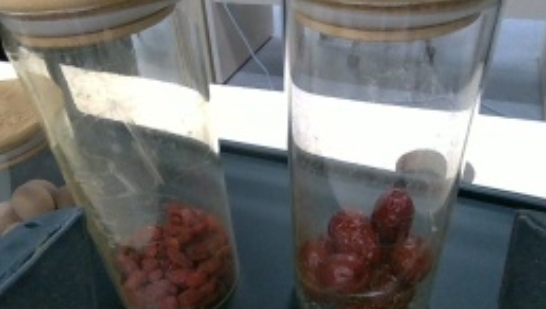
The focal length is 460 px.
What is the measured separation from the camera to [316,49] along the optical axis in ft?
0.439

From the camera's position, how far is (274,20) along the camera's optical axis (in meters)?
2.214

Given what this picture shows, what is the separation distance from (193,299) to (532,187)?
23.0cm

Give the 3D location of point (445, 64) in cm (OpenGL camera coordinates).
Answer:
(4.7, 2.4, -13.0)

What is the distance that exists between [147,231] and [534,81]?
1.903 metres

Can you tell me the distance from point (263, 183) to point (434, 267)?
0.446 ft

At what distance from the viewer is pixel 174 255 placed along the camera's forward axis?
193 mm

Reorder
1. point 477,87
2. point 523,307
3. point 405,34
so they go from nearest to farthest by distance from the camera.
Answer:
point 523,307
point 405,34
point 477,87

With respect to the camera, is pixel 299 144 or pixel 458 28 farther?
pixel 299 144

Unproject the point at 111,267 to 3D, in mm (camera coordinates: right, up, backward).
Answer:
(-75, -52, -206)

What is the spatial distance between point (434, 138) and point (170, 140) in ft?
0.292

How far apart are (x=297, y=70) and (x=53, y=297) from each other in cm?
9.6

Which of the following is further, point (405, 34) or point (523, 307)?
point (405, 34)

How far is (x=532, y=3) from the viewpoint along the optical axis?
138.1 cm

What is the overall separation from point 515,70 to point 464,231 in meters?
1.829

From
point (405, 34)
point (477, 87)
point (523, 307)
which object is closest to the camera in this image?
point (523, 307)

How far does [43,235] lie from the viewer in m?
0.078

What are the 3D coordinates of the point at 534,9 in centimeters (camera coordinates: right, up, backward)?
(75.0, 41.4, -139.0)

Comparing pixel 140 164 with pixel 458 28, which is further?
pixel 140 164

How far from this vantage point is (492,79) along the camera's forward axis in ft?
5.917

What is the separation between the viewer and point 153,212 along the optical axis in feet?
0.579

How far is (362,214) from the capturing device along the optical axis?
0.160 metres

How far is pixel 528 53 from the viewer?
196.3cm
